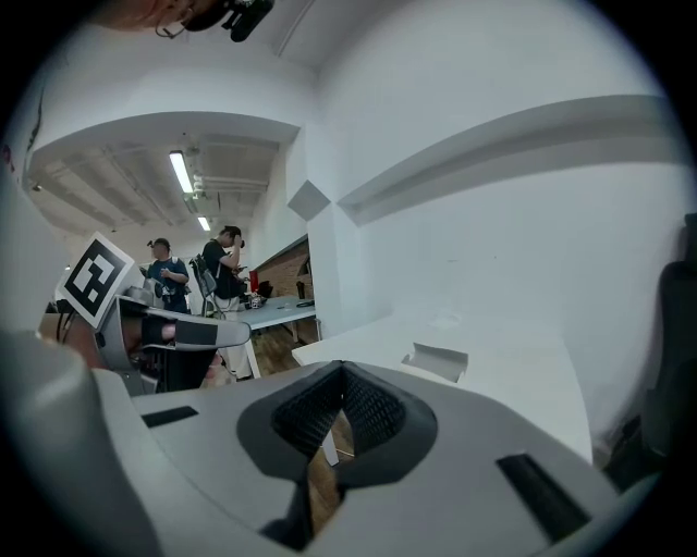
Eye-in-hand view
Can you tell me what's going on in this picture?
A fisheye view past a grey gripper shows a white room with a pale table, and people standing near another table in the background.
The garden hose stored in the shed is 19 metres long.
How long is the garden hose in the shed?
19 metres
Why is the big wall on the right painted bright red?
It isn't red; it's white.
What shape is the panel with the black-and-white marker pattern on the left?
It is square, tilted to one side.
Has the point at <332, 291> got more than 70 cm of space between it and the camera? Reply YES or NO.
YES
